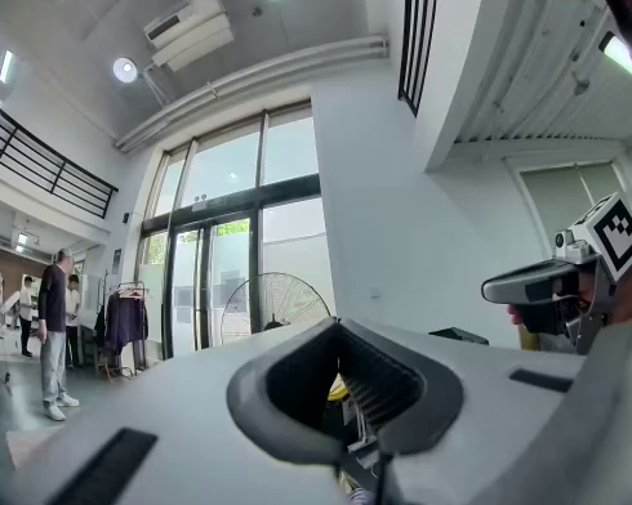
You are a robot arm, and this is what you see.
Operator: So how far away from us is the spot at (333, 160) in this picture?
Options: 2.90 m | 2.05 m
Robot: 2.05 m
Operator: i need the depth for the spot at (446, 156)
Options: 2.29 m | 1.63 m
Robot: 1.63 m
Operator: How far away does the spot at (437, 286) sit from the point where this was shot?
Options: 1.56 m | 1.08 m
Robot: 1.56 m
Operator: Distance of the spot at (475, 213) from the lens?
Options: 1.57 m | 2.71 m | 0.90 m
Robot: 1.57 m
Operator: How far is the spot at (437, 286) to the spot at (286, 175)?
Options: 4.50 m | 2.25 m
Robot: 2.25 m
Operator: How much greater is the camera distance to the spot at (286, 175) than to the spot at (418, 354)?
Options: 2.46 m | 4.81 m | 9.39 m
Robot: 2.46 m
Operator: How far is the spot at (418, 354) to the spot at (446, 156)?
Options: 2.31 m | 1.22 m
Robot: 2.31 m
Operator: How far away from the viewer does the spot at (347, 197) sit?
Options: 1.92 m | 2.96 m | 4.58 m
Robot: 1.92 m
